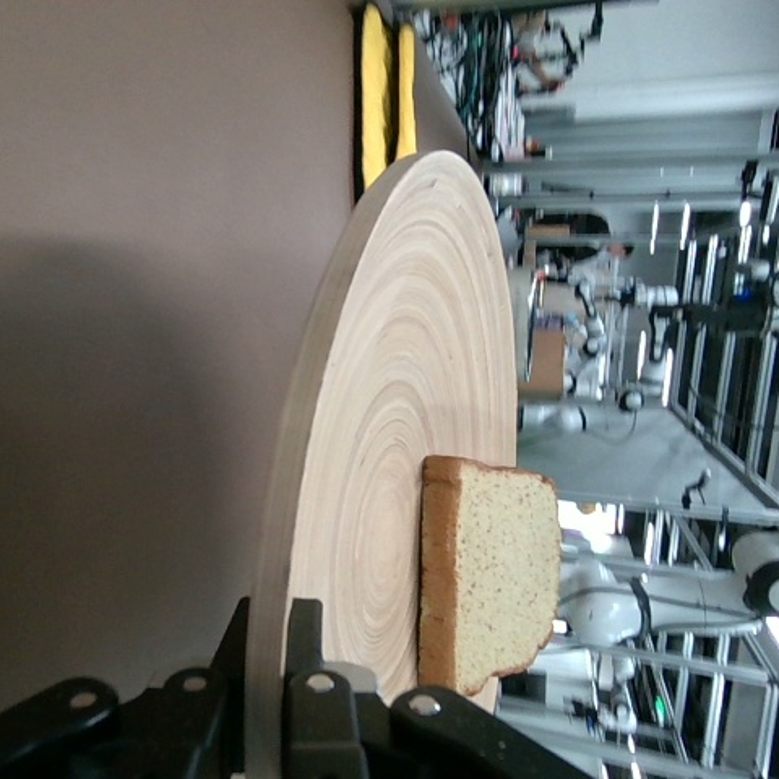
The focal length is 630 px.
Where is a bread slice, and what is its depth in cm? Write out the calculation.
Position in the image: (492, 550)
Edge pixels: (487, 679), (492, 468)
Size in pixels = √((492 - 487)² + (679 - 468)²) = 211 px
Physical size ≈ 10.1 cm
Distance from the camera = focal length · physical size / size in pixels = 630 · 10.1 / 211 = 30.2 cm
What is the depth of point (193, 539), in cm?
38.7
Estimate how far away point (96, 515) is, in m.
0.297
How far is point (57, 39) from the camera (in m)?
0.252
